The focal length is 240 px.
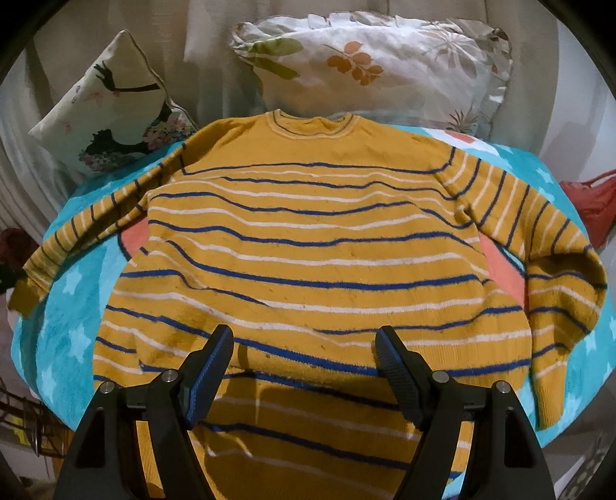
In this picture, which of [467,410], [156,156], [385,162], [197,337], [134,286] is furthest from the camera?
[156,156]

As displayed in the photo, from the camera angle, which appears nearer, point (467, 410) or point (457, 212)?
point (467, 410)

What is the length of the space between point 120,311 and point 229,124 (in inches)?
12.22

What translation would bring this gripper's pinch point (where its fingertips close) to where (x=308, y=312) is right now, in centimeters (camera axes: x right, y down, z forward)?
(0.1, -0.1, 3.8)

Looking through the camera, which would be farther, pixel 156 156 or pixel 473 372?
pixel 156 156

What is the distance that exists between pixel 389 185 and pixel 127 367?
0.310 m

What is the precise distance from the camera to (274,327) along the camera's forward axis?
0.149 meters

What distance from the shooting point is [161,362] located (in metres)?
0.131

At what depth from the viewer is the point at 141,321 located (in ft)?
0.510

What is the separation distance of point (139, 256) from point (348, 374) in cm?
23.5

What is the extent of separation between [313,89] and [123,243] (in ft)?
1.160

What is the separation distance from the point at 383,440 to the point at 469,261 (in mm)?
156

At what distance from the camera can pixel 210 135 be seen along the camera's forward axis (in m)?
0.306

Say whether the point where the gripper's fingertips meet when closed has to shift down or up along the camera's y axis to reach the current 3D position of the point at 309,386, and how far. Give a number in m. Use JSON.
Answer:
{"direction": "down", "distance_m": 0.042}

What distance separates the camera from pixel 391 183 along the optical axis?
0.237 m

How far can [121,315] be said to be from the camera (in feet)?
0.558

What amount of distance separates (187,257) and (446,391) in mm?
212

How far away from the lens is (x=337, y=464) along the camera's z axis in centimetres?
10.3

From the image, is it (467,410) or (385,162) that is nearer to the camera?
(467,410)

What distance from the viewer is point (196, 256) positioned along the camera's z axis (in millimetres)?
202

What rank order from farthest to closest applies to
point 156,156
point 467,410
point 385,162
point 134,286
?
point 156,156 > point 385,162 > point 134,286 > point 467,410

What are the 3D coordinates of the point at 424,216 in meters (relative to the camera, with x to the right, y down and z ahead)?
(0.110, -0.042, 0.195)

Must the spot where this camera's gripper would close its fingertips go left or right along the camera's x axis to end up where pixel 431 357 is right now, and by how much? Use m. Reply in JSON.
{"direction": "right", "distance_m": 0.071}

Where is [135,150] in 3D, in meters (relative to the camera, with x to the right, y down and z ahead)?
(-0.325, -0.215, 0.330)

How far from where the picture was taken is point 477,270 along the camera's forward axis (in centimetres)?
16.7

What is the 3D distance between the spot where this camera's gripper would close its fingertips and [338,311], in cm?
4.3

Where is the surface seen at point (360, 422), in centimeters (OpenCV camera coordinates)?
(3.4, 9.7, 11.7)
